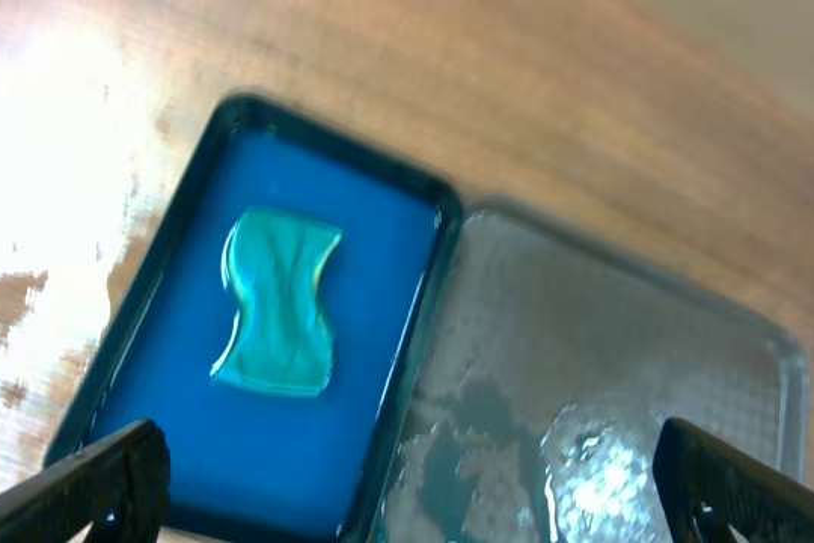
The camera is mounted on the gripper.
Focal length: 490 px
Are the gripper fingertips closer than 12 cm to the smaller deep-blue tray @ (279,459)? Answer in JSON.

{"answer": false}

